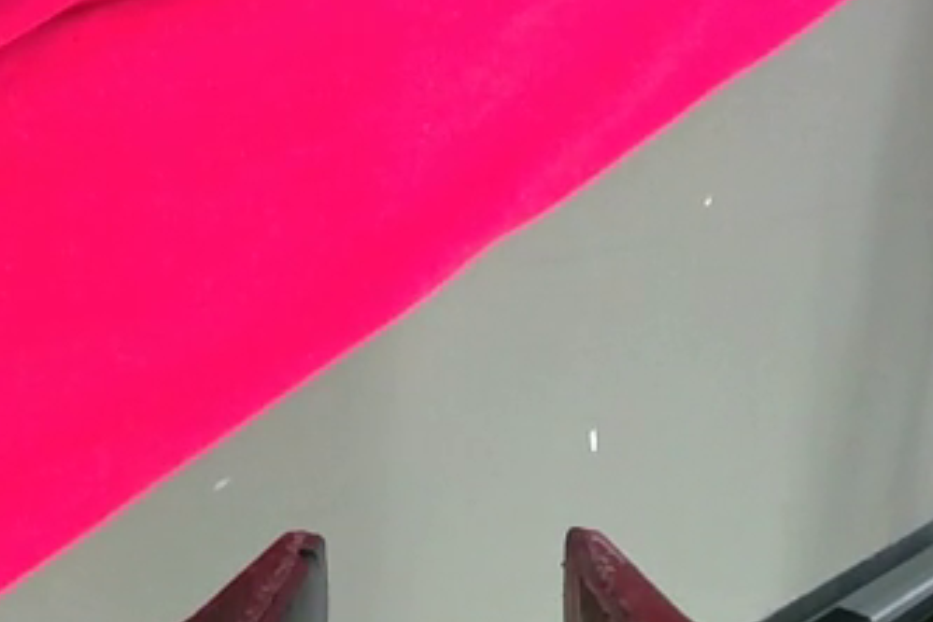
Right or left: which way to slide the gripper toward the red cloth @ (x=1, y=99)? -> left
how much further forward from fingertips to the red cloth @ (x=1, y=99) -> about 0.102m
